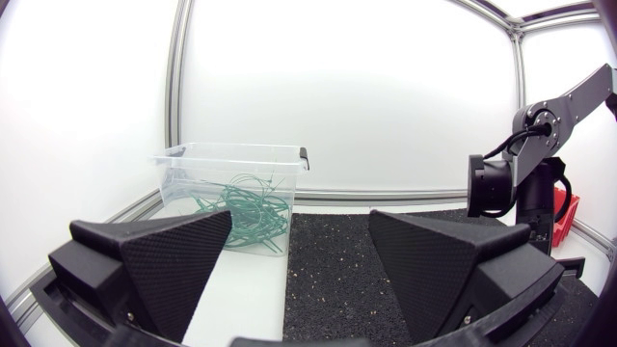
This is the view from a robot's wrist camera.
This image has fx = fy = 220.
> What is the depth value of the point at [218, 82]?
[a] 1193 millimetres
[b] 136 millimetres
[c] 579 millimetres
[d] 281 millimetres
[c]
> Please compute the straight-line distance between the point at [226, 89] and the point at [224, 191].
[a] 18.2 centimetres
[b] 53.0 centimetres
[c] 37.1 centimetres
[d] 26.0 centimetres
[c]
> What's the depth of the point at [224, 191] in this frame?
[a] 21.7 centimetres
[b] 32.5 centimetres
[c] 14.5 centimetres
[b]
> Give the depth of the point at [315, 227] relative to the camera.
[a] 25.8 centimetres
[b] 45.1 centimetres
[b]
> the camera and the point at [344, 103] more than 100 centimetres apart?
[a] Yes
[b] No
[b]
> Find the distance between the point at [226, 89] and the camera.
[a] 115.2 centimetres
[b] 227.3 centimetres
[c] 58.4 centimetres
[c]
